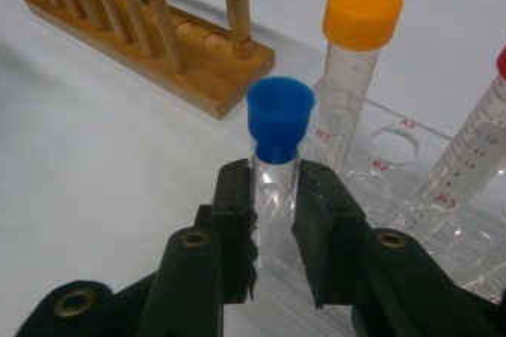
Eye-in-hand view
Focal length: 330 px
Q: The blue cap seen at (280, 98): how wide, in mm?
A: It measures about 12 mm.
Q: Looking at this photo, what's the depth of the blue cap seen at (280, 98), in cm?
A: Roughly 7 cm from the viewpoint.
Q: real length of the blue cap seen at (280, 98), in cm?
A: I'd guess 2 cm.
